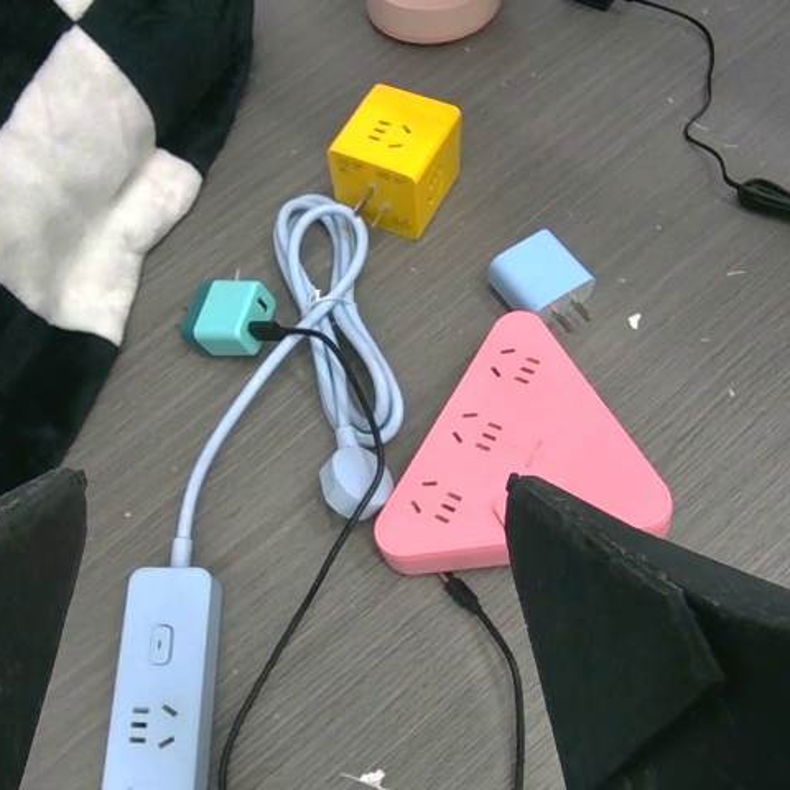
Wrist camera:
The teal charger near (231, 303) would fall on which page of a book spread, right or left, if the image is printed as-is?
left
When laying out callouts, which side of the pink power strip, right or left, is nearer the gripper?
left
If the arm carries something sideways from the pink power strip to the teal charger, which direction does it move across the picture, right or left?
left
Would packing the yellow cube socket away shrink the tally of items left of the gripper in the camera's view?
no
